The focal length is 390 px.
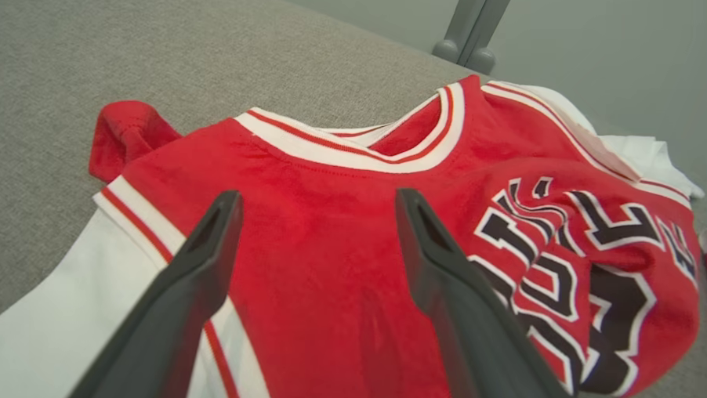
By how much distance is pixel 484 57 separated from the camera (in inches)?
23.60

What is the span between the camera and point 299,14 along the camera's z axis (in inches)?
13.01

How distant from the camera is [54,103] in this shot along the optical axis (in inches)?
7.89

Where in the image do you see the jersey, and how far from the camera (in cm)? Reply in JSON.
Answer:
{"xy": [352, 257], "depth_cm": 17.1}

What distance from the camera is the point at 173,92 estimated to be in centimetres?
22.5

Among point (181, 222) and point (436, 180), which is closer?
point (181, 222)

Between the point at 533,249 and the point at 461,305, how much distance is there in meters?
0.106

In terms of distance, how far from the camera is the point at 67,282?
0.144 m

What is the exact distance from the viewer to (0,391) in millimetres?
119

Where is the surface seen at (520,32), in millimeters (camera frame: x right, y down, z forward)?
(235, -235, 555)

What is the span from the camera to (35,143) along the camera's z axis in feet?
0.598

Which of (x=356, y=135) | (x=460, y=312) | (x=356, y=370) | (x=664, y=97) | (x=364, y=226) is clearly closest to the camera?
(x=460, y=312)

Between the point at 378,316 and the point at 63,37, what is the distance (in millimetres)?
277

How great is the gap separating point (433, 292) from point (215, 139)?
14.8cm

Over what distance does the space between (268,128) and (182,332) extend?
0.150 m

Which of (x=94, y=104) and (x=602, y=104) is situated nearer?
(x=94, y=104)

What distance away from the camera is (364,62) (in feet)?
0.946

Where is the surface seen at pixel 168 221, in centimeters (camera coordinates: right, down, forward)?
(-8.1, 1.0, 16.3)
